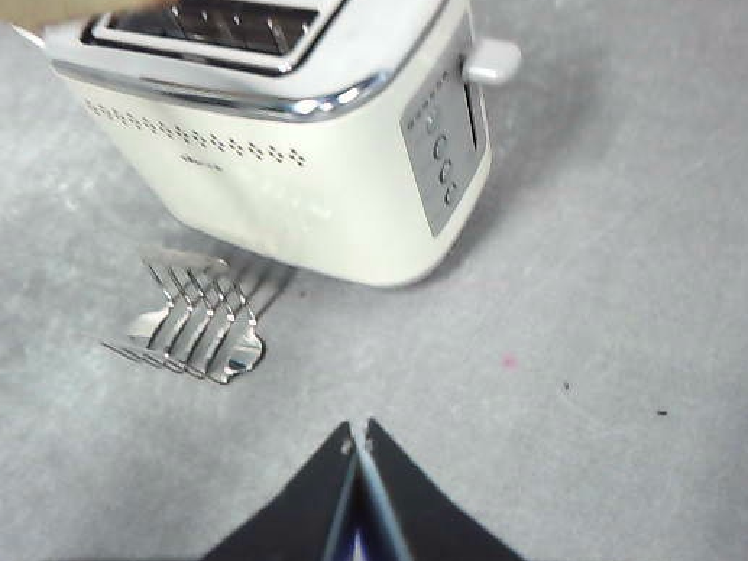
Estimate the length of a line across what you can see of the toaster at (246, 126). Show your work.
True size ≈ 24.7 cm
Opposite edges: (100, 126), (486, 126)
Size in the image = 486 − 100 = 386 px
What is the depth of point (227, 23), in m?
0.382
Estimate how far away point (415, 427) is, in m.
0.405
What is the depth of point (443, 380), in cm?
41.5
